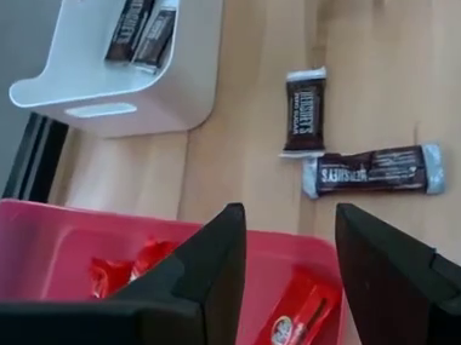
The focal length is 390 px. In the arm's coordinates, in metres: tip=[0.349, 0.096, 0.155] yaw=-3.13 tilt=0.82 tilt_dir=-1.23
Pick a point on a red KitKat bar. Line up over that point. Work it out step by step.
Red KitKat bar: pixel (309, 299)
Going straight down, the gripper lands at: (355, 278)
Offset right in the picture: about -0.026 m
Offset up in the picture: about -0.014 m
Picture right, in the arm's axes = (cos(yaw), sin(yaw)) = (cos(-3.13), sin(-3.13)) = (-1.000, -0.012)
Picture up, in the arm's axes = (-sin(yaw), cos(yaw)) = (0.012, -1.000)
Move = offset right * picture right + offset up * picture up = -0.026 * (-1.000, -0.012) + (-0.014) * (0.012, -1.000) = (0.026, 0.014) m
Target = tip + move = (0.349, 0.096) + (0.026, 0.014) = (0.375, 0.110) m
Length of the move = sqrt(0.026^2 + 0.014^2) = 0.030 m
Lined up to begin with (within 0.02 m)? 0.030 >= 0.02, so no
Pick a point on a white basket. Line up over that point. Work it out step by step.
White basket: pixel (115, 101)
Going straight down, the gripper lands at: (355, 278)
Offset right in the picture: about -0.138 m
Offset up in the picture: about 0.111 m
Picture right, in the arm's axes = (cos(yaw), sin(yaw)) = (cos(-3.13), sin(-3.13)) = (-1.000, -0.012)
Picture up, in the arm's axes = (-sin(yaw), cos(yaw)) = (0.012, -1.000)
Move = offset right * picture right + offset up * picture up = -0.138 * (-1.000, -0.012) + 0.111 * (0.012, -1.000) = (0.139, -0.109) m
Target = tip + move = (0.349, 0.096) + (0.139, -0.109) = (0.488, -0.013) m
Length of the move = sqrt(0.139^2 + (-0.109)^2) = 0.177 m
Lined up to begin with (within 0.02 m)? 0.177 >= 0.02, so no
